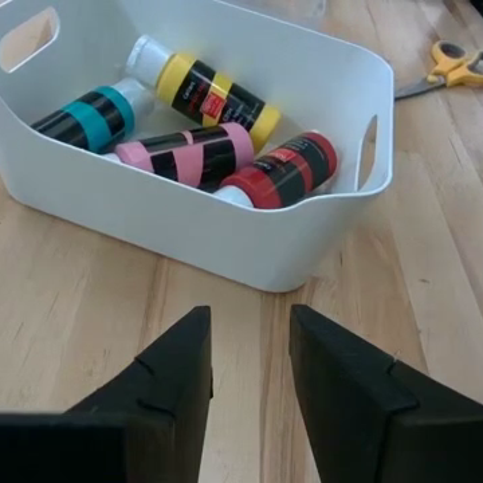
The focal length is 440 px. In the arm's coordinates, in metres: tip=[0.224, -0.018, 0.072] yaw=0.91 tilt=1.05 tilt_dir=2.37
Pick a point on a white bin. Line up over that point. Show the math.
White bin: at (313, 74)
Spot straight below the gripper: (200, 429)
Offset right in the picture ≈ 0.056 m
Offset up in the picture ≈ 0.192 m
Picture right, in the arm's axes = (cos(yaw), sin(yaw)) = (cos(0.91), sin(0.91)) = (0.614, 0.790)
Picture up, in the arm's axes = (-sin(yaw), cos(yaw)) = (-0.790, 0.614)
Move = offset right × picture right + offset up × picture up = 0.056 × (0.614, 0.790) + 0.192 × (-0.790, 0.614) = (-0.117, 0.162) m
Target = tip + move = (0.224, -0.018) + (-0.117, 0.162) = (0.107, 0.144) m
Length of the move = √((-0.117)² + 0.162²) = 0.200 m
Lined up already (within 0.02 m)? 0.200 ≥ 0.02, so no
